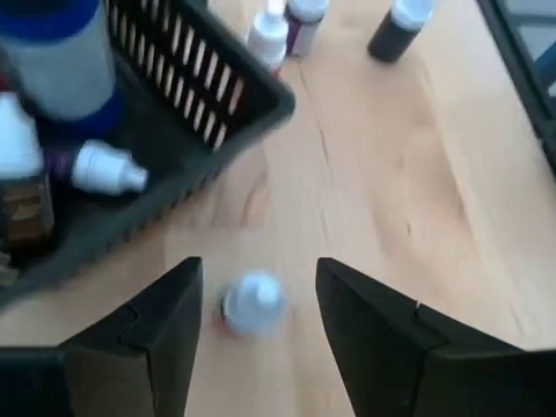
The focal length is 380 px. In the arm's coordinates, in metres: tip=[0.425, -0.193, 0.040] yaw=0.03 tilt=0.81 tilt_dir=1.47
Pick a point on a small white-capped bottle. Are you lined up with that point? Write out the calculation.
Small white-capped bottle: pixel (250, 306)
Spot straight below the gripper: (250, 293)
Gap right in the picture ≈ 0.001 m
Gap up in the picture ≈ -0.004 m
Picture right, in the arm's axes = (cos(yaw), sin(yaw)) = (cos(0.03), sin(0.03)) = (1.000, 0.030)
Picture up, in the arm's axes = (-sin(yaw), cos(yaw)) = (-0.030, 1.000)
Move = gap right × picture right + gap up × picture up = 0.001 × (1.000, 0.030) + (-0.004) × (-0.030, 1.000) = (0.001, -0.004) m
Target = tip + move = (0.425, -0.193) + (0.001, -0.004) = (0.426, -0.197) m
Distance to move = √(0.001² + (-0.004)²) = 0.004 m
Lined up (within 0.02 m)? 0.004 < 0.02, so yes
